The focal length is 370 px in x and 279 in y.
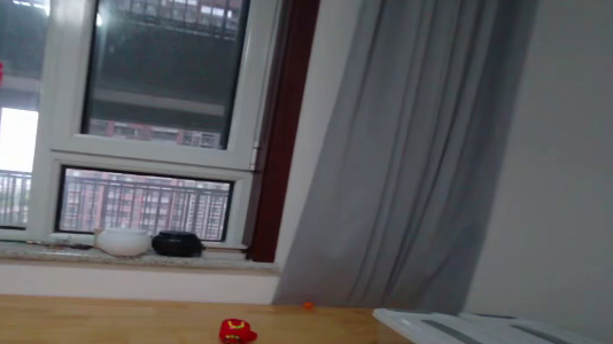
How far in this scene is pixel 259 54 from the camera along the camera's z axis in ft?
3.824

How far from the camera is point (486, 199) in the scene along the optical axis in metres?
1.166

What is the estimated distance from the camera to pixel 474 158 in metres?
1.155

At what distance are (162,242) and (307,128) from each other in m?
0.556

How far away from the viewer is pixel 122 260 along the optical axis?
79.9cm

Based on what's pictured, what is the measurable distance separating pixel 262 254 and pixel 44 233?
60.1 cm

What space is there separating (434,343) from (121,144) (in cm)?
91.6

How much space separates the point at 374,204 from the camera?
3.484 ft

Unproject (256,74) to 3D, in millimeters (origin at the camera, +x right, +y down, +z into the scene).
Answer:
(-154, -374, 1157)

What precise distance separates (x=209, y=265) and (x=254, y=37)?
0.882m

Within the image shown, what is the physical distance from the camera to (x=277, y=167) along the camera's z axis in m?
1.039

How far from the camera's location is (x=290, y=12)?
3.794 feet

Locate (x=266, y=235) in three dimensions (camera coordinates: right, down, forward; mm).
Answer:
(-104, 227, 982)

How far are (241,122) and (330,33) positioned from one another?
35.9 cm

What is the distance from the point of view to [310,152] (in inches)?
40.97

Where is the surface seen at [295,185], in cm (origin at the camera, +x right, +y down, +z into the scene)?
(-3.1, 5.0, 103.1)

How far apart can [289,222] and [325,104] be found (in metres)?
0.417

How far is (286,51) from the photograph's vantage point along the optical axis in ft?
3.734
